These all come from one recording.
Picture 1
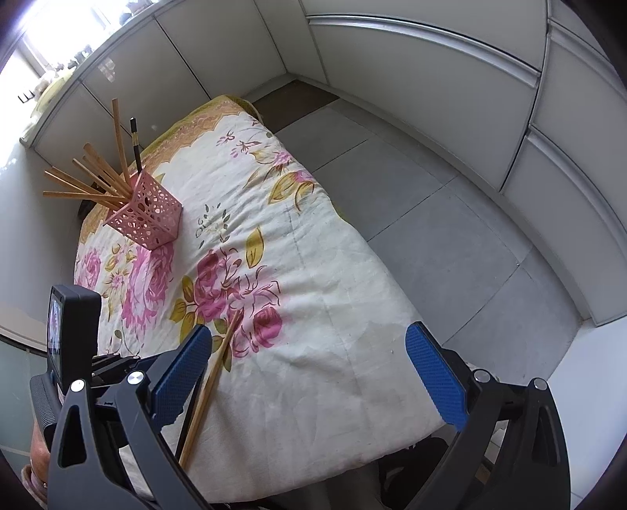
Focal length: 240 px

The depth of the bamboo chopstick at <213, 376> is 21.5 cm.
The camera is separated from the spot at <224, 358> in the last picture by 22.2 cm.
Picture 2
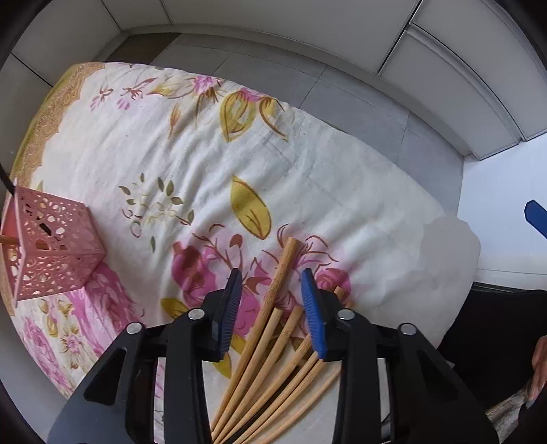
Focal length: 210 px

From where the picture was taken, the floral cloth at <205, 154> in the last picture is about 16.0 cm away.
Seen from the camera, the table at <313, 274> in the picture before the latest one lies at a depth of 22.9 cm.
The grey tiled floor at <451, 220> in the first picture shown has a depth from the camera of 52.6 cm.
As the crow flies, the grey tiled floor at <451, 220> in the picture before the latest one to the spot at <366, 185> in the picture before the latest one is 25.2 cm.
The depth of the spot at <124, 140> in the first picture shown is 77.8 cm.
